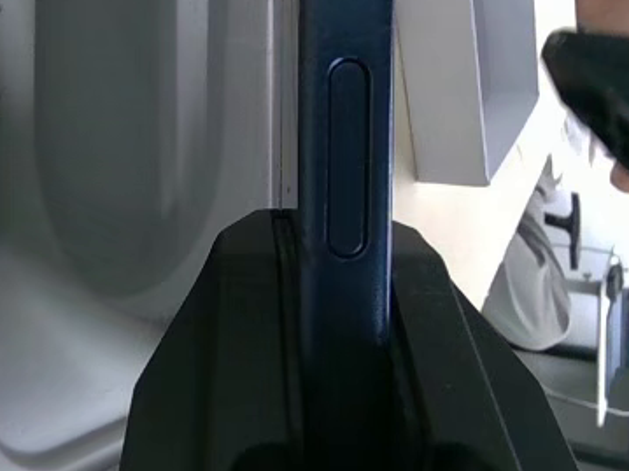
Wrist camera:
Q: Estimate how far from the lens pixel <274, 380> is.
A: Approximately 6.3 cm.
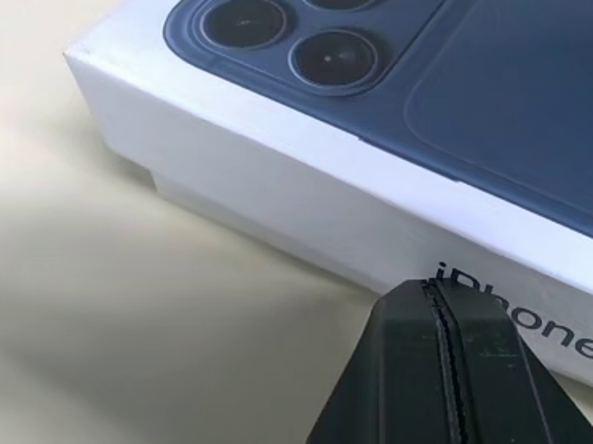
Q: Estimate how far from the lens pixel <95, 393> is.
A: Approximately 11.7 cm.
